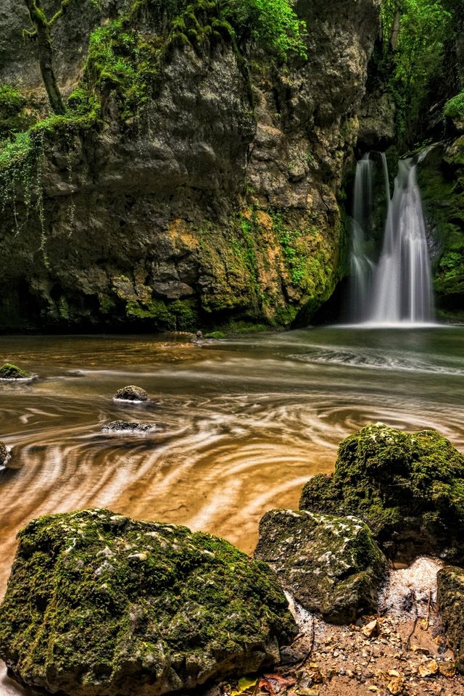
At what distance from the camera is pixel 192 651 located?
162 cm

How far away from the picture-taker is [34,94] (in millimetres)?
16406

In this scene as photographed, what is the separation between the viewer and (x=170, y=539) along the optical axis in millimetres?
1963

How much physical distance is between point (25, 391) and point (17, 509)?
4.09 meters

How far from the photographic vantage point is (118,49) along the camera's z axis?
45.5ft

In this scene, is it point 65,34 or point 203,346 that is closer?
point 203,346

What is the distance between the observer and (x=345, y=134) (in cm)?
1862

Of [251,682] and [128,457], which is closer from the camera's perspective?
[251,682]

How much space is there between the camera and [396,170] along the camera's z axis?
2173 cm

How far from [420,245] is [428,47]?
11761 millimetres

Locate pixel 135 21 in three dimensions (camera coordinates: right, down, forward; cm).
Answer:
(-289, -976, 1405)

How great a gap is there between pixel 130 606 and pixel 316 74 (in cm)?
1885

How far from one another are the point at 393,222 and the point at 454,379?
14.3 metres

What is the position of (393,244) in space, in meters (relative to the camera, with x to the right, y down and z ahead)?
(7.19, -4.61, 20.97)

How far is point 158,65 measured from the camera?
43.9ft

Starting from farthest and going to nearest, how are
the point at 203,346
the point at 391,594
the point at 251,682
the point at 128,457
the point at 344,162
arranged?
the point at 344,162 → the point at 203,346 → the point at 128,457 → the point at 391,594 → the point at 251,682

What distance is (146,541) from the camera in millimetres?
1905

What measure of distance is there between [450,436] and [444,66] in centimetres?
2679

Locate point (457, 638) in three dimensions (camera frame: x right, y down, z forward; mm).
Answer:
(827, 1066, 1727)

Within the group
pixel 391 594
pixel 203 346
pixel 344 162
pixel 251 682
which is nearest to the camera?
pixel 251 682

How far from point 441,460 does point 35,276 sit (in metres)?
15.0

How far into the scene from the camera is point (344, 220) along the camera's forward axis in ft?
67.5

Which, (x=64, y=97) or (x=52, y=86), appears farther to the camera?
(x=64, y=97)
